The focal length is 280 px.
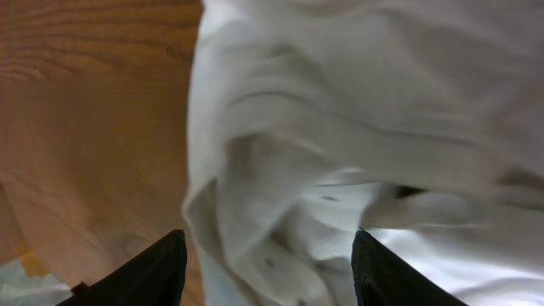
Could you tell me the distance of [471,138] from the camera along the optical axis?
0.102 meters

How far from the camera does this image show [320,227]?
13.1 centimetres

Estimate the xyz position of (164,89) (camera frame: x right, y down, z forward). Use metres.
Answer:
(-0.079, -0.047, 0.208)

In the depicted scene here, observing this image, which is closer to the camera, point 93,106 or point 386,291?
point 386,291

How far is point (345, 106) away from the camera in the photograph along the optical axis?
114 millimetres

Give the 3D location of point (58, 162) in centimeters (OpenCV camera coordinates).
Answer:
(-30.6, 1.6, 39.6)

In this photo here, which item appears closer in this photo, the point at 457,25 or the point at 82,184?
the point at 457,25

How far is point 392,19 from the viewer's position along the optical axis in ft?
0.347

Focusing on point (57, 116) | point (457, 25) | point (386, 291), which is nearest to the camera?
point (386, 291)

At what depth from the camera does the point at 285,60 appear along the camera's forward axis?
0.119 meters

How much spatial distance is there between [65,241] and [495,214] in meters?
0.640

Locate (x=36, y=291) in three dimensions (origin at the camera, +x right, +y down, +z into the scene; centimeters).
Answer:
(-67.9, 40.7, 79.9)

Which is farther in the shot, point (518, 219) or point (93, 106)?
point (93, 106)

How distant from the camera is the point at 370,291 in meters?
0.080

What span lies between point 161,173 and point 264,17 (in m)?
0.177

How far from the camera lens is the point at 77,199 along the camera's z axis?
1.306 feet

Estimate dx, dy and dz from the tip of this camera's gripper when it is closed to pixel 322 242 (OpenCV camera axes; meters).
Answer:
(0.026, 0.009, 0.039)

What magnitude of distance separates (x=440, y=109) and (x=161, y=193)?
0.234 metres

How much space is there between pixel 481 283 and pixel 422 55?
0.316 ft

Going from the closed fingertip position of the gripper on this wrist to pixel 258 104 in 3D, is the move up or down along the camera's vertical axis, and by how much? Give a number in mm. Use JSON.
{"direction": "up", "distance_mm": 56}

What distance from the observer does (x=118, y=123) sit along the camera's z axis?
0.262m

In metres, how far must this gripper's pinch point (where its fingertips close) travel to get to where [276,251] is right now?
0.046

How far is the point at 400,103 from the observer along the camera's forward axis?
10.8cm

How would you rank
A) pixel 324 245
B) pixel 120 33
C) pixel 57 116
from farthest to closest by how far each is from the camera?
pixel 57 116 → pixel 120 33 → pixel 324 245

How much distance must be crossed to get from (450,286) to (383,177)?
0.059 m

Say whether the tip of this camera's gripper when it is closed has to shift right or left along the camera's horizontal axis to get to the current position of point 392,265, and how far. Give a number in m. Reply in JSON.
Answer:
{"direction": "right", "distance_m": 0.031}

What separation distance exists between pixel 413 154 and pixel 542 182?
0.043 m
